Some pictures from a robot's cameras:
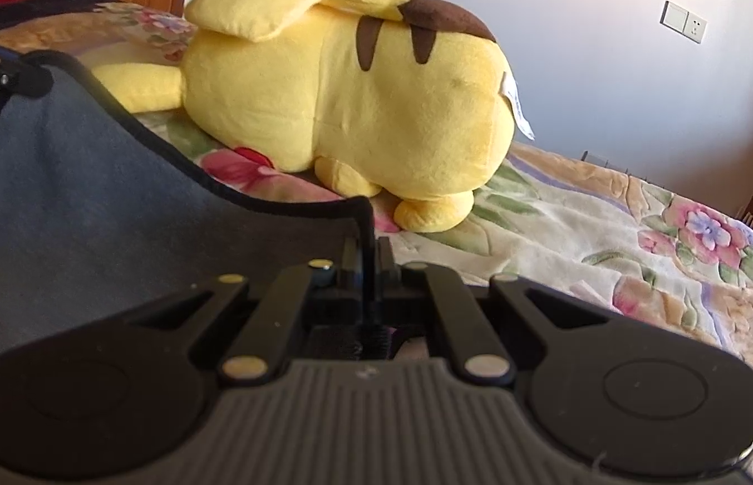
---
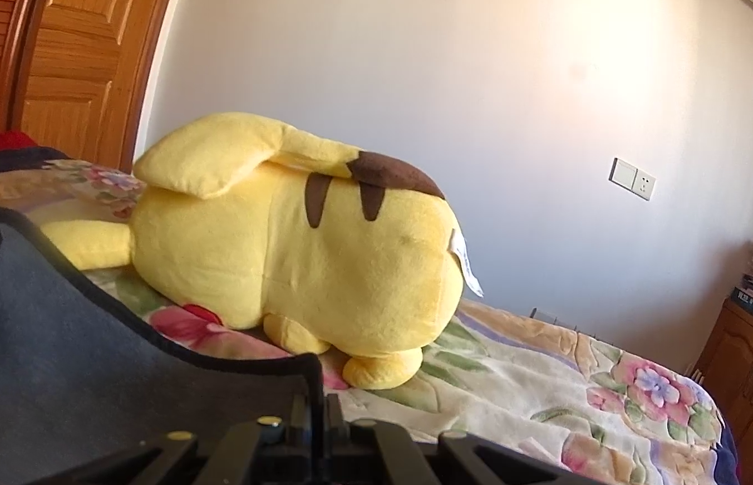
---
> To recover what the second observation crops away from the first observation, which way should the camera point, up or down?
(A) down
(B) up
(A) down
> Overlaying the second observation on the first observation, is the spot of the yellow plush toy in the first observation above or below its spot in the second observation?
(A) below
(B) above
(B) above
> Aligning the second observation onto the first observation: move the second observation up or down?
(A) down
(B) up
(B) up
